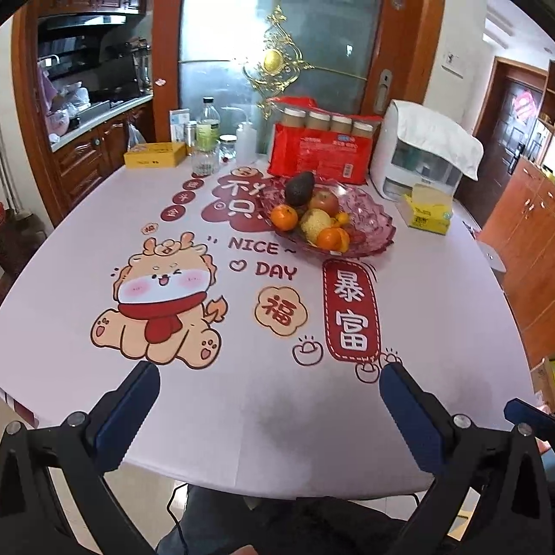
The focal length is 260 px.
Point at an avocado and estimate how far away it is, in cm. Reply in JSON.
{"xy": [299, 187], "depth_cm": 49.6}
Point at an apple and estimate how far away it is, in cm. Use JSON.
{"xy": [324, 201], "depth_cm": 50.7}
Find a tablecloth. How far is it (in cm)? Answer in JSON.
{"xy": [268, 396], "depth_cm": 31.2}
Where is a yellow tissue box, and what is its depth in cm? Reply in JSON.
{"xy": [428, 209], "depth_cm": 57.1}
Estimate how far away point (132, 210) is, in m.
0.534
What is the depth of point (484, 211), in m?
2.180
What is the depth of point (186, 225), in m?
0.510
